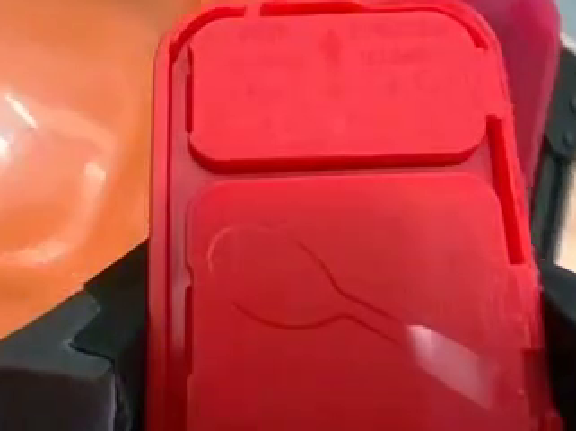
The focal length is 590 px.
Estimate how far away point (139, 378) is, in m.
0.069
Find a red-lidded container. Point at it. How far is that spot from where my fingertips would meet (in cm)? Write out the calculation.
Where the fingertips would meet: pixel (321, 239), depth ≈ 10.9 cm
Red-lidded container: pixel (349, 345), depth ≈ 6.7 cm
Forward = object depth − fingertip depth = 6.7 − 10.9 = -4.2 cm
Right of the fingertips ≈ -0.1 cm
Down from the fingertips ≈ 0.5 cm
Total distance = √(forward² + right² + down²) = √((-4.2)² + (-0.1)² + 0.5²) = 4.2 cm
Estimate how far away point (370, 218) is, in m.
0.072
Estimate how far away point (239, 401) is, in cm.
6.6
